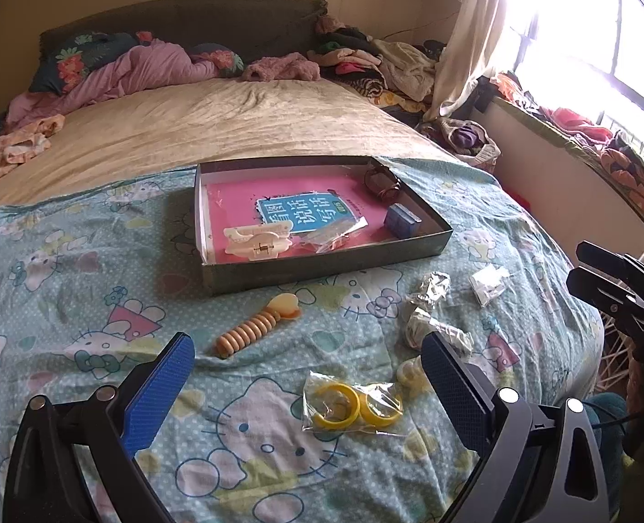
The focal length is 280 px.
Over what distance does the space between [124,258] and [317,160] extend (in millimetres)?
329

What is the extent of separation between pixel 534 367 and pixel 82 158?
886 millimetres

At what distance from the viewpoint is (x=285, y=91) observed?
3.265ft

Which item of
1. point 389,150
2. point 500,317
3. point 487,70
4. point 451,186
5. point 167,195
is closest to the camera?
point 500,317

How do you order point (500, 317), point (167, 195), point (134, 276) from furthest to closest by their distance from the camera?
point (167, 195)
point (500, 317)
point (134, 276)

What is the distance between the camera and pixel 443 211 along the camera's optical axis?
1.447ft

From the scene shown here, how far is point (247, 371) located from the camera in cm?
20.5

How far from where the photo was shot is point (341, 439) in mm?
178

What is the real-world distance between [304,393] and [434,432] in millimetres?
118

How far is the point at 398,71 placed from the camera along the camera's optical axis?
4.737 feet

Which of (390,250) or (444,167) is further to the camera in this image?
(444,167)

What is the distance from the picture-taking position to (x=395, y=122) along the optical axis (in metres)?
0.877

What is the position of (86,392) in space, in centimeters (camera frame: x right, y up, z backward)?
(-18.6, -10.7, -14.5)

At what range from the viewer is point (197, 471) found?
0.454 feet

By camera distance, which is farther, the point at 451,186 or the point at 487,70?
the point at 487,70

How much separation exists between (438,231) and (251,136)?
44.9 cm

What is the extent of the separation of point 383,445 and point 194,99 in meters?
1.088

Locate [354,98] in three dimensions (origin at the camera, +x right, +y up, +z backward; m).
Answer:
(0.151, 0.714, -1.074)

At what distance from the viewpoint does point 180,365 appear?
0.091m

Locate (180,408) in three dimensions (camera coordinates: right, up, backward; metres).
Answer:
(-0.103, -0.110, -0.168)

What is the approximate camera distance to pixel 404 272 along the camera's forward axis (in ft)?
1.045

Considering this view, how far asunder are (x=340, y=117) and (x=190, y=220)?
660mm

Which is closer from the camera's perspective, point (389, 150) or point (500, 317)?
point (500, 317)
